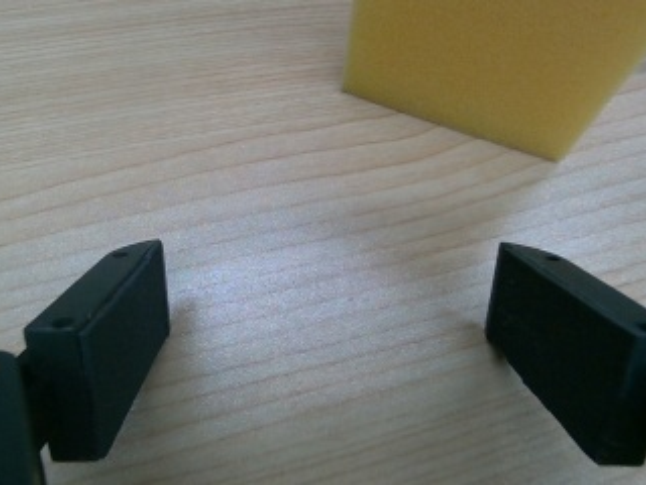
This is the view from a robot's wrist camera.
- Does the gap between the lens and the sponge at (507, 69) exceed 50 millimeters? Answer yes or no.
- yes
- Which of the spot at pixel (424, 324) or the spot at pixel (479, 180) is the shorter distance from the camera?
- The spot at pixel (424, 324), I think.
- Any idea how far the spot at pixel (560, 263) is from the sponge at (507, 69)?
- Estimated: 58 millimeters.
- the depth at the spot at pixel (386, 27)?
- The camera is 118 millimeters from the spot at pixel (386, 27).
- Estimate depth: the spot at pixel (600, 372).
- Depth: 69 millimeters.
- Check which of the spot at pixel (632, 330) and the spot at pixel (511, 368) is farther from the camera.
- The spot at pixel (511, 368) lies farther out.
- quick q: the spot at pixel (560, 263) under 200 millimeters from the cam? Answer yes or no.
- yes
